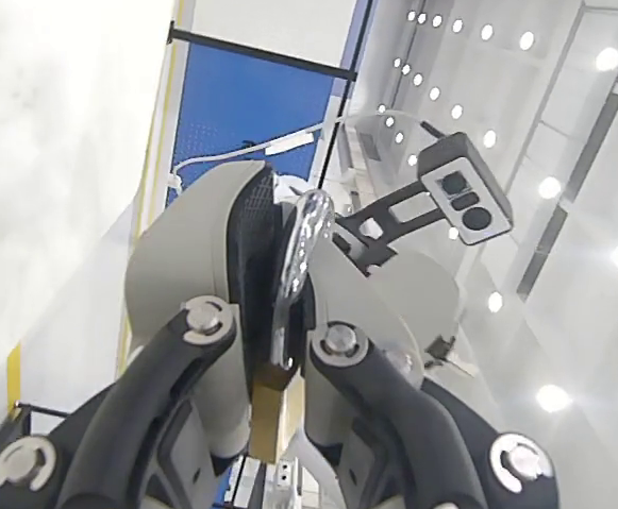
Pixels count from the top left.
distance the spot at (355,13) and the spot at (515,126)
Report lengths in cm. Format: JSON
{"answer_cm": 758.8}

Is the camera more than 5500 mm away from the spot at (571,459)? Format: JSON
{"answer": true}

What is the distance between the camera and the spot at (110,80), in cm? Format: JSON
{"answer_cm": 45.1}

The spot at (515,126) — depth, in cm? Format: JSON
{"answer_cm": 957.2}

